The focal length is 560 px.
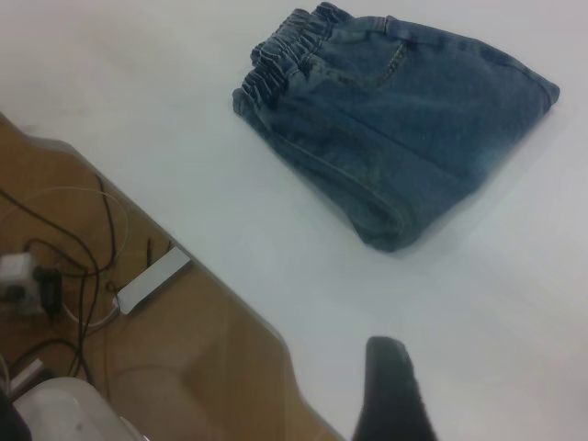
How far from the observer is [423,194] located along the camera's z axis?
0.473 metres

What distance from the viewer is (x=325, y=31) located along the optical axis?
0.571 meters

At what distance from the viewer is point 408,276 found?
0.478 m

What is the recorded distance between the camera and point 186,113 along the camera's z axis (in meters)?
0.596

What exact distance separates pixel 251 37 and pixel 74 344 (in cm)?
108.5

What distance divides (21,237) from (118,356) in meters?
0.505

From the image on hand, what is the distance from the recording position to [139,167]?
561 millimetres

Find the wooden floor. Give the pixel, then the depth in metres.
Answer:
[210,358], 1.412 metres

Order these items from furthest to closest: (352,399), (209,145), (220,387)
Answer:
1. (220,387)
2. (209,145)
3. (352,399)

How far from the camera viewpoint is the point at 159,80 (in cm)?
62.7

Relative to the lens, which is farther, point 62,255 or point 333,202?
point 62,255

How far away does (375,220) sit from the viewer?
471 millimetres

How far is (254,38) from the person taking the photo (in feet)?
2.143

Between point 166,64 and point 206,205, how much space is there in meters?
0.207

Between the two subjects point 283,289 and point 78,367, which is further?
point 78,367

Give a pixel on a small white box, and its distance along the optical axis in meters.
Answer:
(152, 277), 1.519 meters

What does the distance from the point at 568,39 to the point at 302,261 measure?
1.300ft

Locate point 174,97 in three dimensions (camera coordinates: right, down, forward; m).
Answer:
(-0.126, -0.140, 0.611)

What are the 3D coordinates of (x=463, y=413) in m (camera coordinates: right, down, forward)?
(0.128, 0.139, 0.416)
